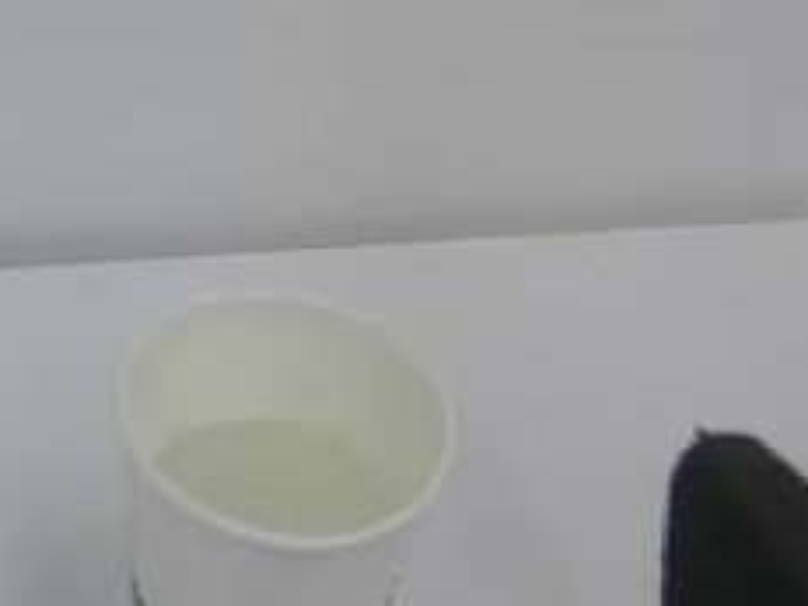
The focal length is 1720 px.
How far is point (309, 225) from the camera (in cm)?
69.3
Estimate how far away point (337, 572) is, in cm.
38.4
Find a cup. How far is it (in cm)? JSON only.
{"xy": [288, 432], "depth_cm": 46.2}
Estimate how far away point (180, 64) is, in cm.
63.6
